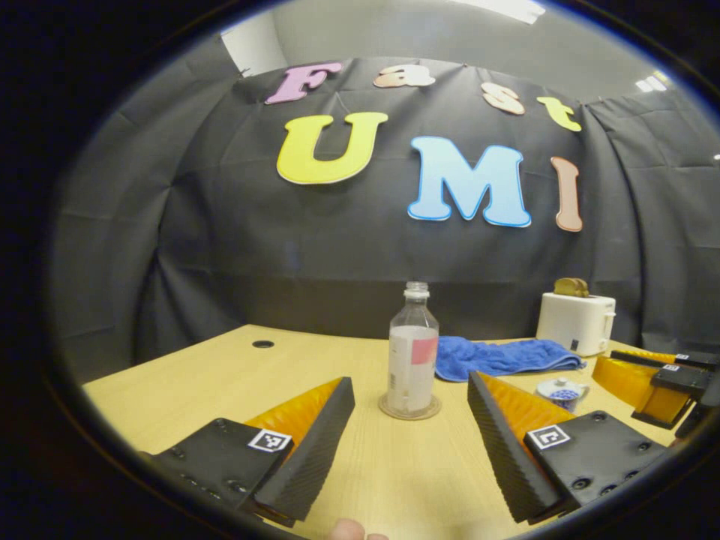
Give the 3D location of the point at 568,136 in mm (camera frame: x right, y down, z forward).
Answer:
(822, -657, 548)

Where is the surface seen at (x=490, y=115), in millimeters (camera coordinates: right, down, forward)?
(435, -647, 597)

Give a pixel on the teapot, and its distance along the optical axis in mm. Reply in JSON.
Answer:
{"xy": [559, 391], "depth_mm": 161}

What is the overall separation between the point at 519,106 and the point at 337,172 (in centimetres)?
79.7

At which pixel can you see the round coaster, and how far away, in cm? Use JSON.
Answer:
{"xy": [423, 414], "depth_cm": 26.7}

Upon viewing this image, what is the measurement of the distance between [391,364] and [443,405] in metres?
0.12

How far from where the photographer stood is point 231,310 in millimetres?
730

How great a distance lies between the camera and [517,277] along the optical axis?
0.60 metres

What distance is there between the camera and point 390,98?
0.64m

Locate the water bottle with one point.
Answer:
(412,361)

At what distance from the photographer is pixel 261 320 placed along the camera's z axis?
2.350 ft

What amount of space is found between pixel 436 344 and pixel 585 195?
89.8cm

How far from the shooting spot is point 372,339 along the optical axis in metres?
0.66

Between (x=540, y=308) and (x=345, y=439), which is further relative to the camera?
(x=540, y=308)

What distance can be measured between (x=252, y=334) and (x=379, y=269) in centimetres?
43.7

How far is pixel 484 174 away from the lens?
60.8 centimetres

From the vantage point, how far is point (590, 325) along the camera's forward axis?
0.36m

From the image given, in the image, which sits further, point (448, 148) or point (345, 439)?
point (448, 148)

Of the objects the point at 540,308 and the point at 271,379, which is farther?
the point at 540,308

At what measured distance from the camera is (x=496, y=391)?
3.85 inches
